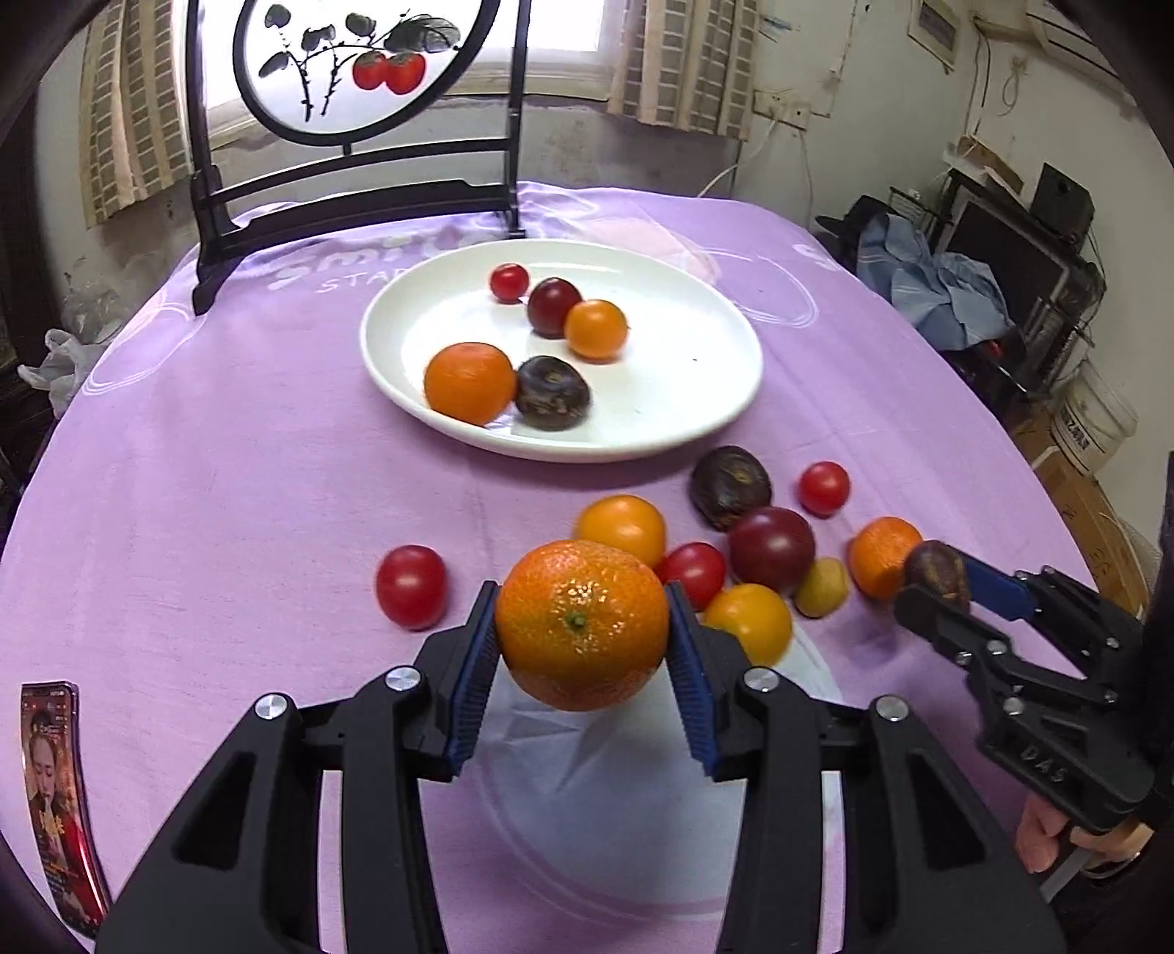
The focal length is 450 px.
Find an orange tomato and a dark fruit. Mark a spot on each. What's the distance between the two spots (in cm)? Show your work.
Orange tomato: pixel (596, 331), depth ≈ 26.3 cm
Dark fruit: pixel (552, 393), depth ≈ 22.4 cm
Offset in the image plane ≈ 5.3 cm
Depth offset = 26.3 − 22.4 = 3.9 cm
Total distance = √(offset in the image plane² + depth offset²) = √(5.3² + 3.9²) = 6.6 cm
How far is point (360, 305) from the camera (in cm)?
30.6
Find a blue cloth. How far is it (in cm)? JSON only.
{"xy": [932, 287], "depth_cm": 76.1}
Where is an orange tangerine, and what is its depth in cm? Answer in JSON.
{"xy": [582, 624], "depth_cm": 9.6}
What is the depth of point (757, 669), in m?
0.080
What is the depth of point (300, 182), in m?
0.733
